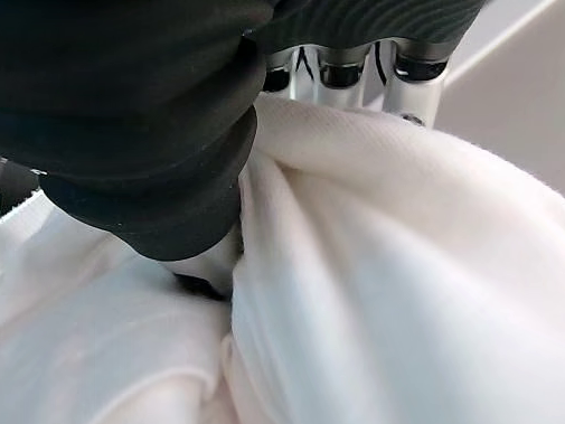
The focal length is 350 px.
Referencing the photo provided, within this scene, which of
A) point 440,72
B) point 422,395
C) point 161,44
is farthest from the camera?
point 440,72

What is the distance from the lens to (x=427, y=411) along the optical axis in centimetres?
6.8

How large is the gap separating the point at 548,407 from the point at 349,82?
109 millimetres

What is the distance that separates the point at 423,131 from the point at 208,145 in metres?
0.049

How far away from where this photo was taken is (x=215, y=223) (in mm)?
73

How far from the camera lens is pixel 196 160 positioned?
66 millimetres

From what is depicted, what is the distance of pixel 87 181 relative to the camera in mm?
64

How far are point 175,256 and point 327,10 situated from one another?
2.47 inches

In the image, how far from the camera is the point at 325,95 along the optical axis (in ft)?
0.451

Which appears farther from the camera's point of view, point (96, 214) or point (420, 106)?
point (420, 106)

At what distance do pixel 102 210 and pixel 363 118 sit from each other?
59 millimetres

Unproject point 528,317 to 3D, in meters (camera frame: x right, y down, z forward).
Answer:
(0.054, 0.023, 0.077)

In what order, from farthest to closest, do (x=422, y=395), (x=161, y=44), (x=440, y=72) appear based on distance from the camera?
(x=440, y=72), (x=422, y=395), (x=161, y=44)

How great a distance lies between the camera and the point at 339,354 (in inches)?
2.92

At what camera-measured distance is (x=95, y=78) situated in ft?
0.156

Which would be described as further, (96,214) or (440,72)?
(440,72)

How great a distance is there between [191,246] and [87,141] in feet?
0.092

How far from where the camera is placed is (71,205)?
6.7 centimetres

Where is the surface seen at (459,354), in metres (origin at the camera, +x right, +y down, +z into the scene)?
(0.035, 0.028, 0.068)

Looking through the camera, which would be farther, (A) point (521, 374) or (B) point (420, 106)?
(B) point (420, 106)

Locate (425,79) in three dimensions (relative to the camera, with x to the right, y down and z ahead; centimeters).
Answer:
(4.5, -4.1, 11.9)

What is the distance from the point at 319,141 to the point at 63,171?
0.051 m

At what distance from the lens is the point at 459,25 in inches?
3.59
